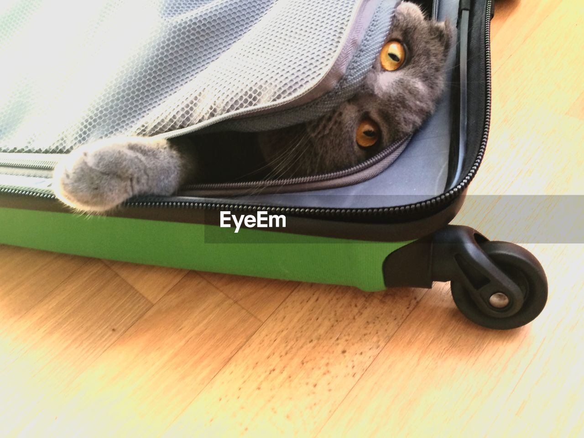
Query: How much distance lies between the spot at pixel (x=36, y=334) and the black caster wheel located at (x=500, y=301), point to point? Reply in plain English.
Result: About 0.317 m.
Query: depth from camera for the black caster wheel located at (x=500, y=301)
Reply in plain English.
Result: About 0.437 m from the camera.
Query: depth of the spot at pixel (x=445, y=367)
Reply in plain English.
Result: Close to 0.450 m.
Query: If you measured from the camera, would the spot at pixel (x=79, y=165) or the spot at pixel (x=36, y=334) be closer? Reply in plain English.
Result: The spot at pixel (x=79, y=165) sits closer.
Query: What's the z-distance of the spot at pixel (x=224, y=346) from the camera? Reply in plain English.
Result: It's roughly 0.472 m from the lens.
